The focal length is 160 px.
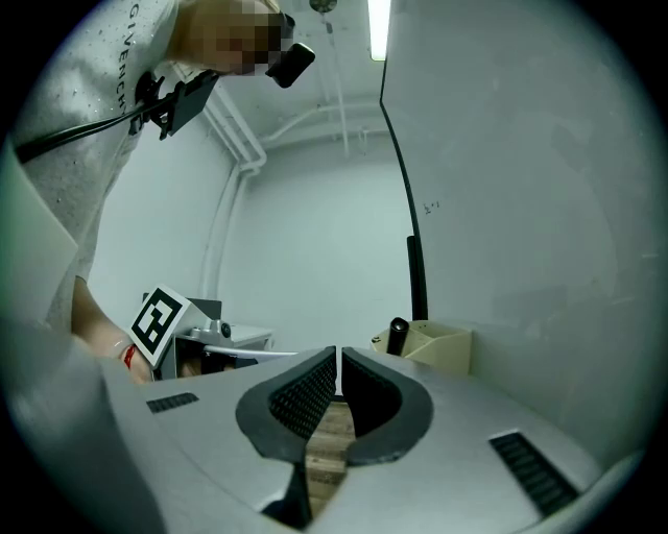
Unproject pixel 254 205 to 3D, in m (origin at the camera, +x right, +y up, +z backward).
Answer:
(-1.132, 0.836, -2.006)

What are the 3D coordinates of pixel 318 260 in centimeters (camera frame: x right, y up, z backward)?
(-17.5, 5.7, -171.5)

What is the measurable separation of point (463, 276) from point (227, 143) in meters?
2.567

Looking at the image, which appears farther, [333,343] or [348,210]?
[348,210]

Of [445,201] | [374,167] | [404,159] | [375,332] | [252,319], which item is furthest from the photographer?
[374,167]

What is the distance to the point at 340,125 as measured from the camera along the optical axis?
5.776 feet

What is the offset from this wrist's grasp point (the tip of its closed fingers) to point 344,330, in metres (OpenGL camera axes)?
(0.109, -0.605, -1.431)

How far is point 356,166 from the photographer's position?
6.293 feet

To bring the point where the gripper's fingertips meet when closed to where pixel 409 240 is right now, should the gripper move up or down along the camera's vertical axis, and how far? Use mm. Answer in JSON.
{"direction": "up", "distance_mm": 106}

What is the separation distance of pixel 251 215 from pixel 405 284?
212.3cm

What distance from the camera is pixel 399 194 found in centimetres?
174.5

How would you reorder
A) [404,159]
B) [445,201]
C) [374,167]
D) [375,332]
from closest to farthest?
1. [445,201]
2. [404,159]
3. [375,332]
4. [374,167]

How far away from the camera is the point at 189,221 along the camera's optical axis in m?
1.299

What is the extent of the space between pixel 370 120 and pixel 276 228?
1.951m

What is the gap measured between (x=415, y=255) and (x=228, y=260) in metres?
2.125

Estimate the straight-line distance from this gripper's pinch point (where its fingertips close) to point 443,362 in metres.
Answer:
0.132

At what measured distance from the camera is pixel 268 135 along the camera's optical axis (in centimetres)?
177.3

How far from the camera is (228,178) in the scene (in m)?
1.761

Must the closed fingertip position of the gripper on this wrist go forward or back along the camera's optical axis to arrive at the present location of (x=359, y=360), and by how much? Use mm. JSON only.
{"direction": "back", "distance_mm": 22}

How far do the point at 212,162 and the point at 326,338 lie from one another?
2.478 metres

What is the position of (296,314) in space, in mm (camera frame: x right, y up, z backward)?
(-408, -528, -1635)

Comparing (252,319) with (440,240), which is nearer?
(440,240)

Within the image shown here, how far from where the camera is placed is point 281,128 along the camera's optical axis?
5.402ft

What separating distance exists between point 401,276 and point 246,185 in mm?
2453

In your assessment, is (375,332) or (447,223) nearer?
(447,223)

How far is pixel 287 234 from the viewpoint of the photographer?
1.834 meters

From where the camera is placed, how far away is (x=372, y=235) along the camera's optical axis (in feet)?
5.550
